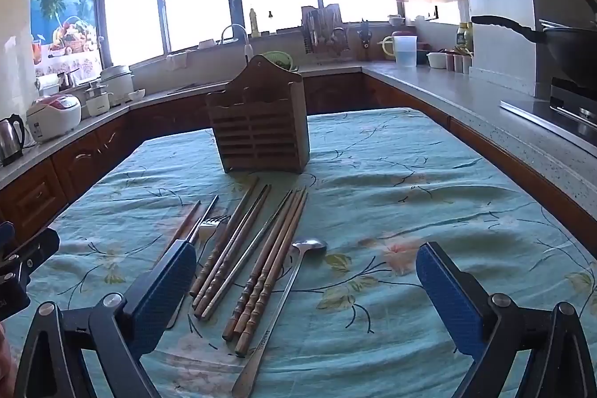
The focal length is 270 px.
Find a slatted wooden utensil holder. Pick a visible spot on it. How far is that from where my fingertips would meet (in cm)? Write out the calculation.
Where the fingertips would meet: pixel (306, 239), depth: about 12.9 cm
Slatted wooden utensil holder: pixel (260, 127), depth: about 40.4 cm
Forward = object depth - fingertip depth = 40.4 - 12.9 = 27.5 cm
Right of the fingertips: about -6.7 cm
Down from the fingertips: about -9.1 cm
Distance = sqrt(forward^2 + right^2 + down^2) = sqrt(27.5^2 + (-6.7)^2 + (-9.1)^2) = 29.7 cm
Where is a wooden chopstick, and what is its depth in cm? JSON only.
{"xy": [235, 217], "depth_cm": 32.3}
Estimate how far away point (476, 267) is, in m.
0.194
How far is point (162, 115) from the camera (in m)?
1.433
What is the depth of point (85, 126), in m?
1.068
